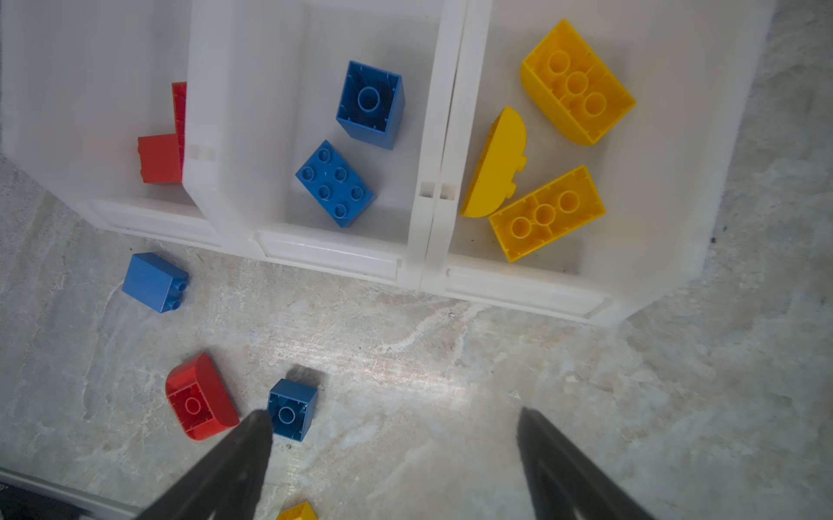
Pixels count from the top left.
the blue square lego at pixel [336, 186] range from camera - 20.1 centimetres
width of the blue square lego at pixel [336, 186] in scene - 3.1 centimetres
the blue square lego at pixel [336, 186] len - 5.0 centimetres
